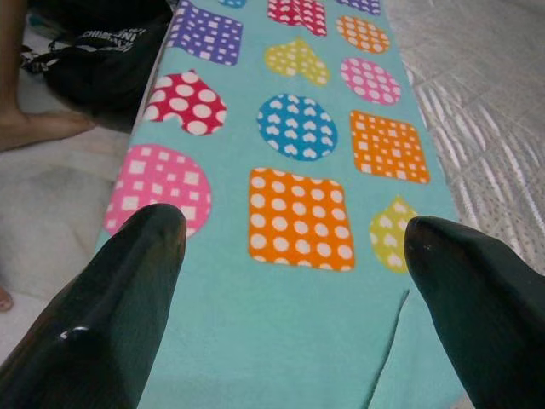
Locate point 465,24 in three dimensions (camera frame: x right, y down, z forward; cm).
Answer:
(53.9, -51.0, 98.4)

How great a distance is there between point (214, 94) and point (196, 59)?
0.078 meters

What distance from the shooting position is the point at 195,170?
0.425 meters

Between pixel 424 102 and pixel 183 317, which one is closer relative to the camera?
pixel 183 317

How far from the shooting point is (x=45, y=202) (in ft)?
2.553

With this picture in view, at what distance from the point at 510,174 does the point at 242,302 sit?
56.6 cm

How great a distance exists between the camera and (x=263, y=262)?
15.10 inches

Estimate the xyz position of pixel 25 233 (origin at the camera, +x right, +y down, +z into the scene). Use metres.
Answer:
(-0.530, 0.062, 0.732)

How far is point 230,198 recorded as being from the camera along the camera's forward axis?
1.370ft

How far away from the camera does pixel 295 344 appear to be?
34.3 centimetres

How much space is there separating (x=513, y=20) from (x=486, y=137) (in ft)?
2.398

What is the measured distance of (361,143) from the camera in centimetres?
55.1

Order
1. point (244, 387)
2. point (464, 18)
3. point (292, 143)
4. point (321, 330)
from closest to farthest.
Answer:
point (244, 387), point (321, 330), point (292, 143), point (464, 18)

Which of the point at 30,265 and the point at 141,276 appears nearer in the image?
the point at 141,276

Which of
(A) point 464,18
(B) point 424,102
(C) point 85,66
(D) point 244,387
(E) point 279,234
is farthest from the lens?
(A) point 464,18

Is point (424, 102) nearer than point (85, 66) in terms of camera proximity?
Yes

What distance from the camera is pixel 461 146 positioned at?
636 mm

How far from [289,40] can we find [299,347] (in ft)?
1.783

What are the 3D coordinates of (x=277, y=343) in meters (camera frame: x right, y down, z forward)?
(0.001, 0.137, 0.339)

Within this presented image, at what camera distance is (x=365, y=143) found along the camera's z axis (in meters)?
0.555

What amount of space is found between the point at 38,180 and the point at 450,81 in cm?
96.3

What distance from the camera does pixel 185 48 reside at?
1.794 feet

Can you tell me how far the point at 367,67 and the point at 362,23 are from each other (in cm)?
16.8
